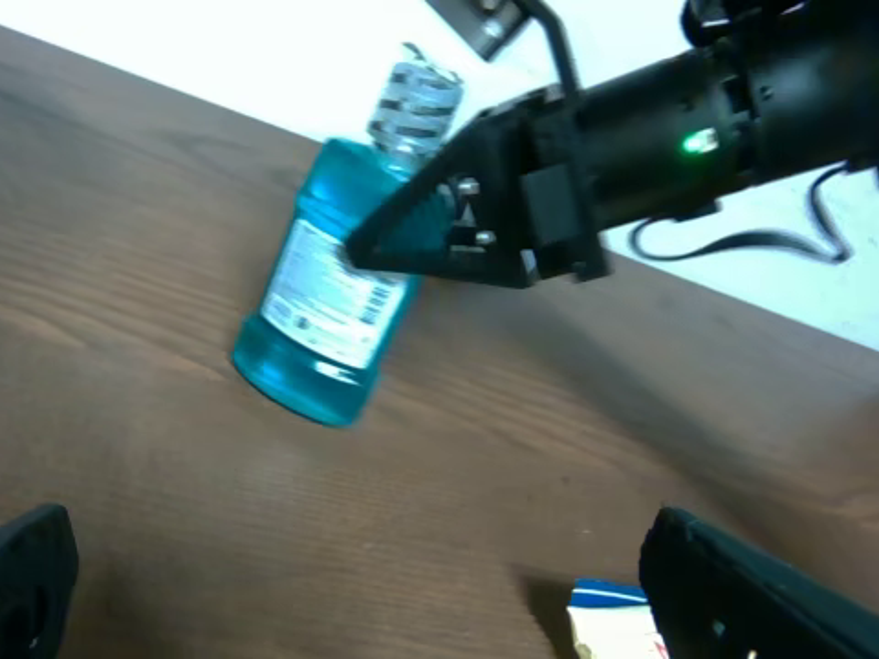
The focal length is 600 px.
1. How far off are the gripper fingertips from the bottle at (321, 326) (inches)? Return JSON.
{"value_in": 7.5}
